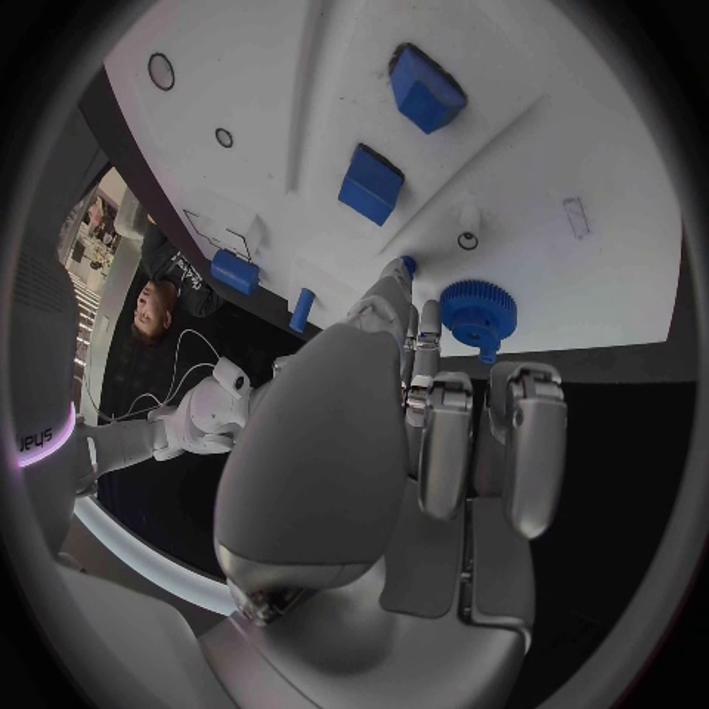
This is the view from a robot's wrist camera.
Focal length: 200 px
The spot at column 217, row 381 is further than the spot at column 507, row 353 by how much?
Approximately 9.1 centimetres.
The spot at column 347, row 266 is further than the small blue peg at pixel column 409, row 266 by how much?
Approximately 3.9 centimetres.
The spot at column 194, row 216 is further than the spot at column 383, row 229 by how much?
Approximately 2.5 centimetres.
What's the length of the vector from the small blue peg at pixel column 409, row 266 to the spot at column 194, row 216?
Roughly 18.6 centimetres in a straight line.
The spot at column 257, row 183: less than 4 centimetres from camera?
no
